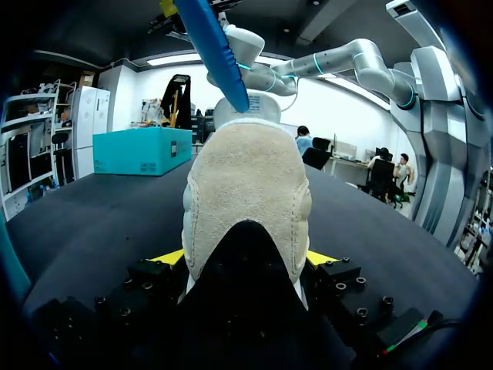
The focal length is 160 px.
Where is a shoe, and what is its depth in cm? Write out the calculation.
Location: (247, 193)
Edge pixels: (184, 197), (311, 201)
Size in pixels = sqrt((311 - 184)^2 + (201 - 197)^2) = 127 px
Real size ≈ 7.6 cm
Distance = focal length * real size / size in pixels = 160 * 7.6 / 127 = 9.6 cm
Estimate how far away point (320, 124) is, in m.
3.109
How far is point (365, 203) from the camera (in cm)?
34.5
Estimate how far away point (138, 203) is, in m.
0.244
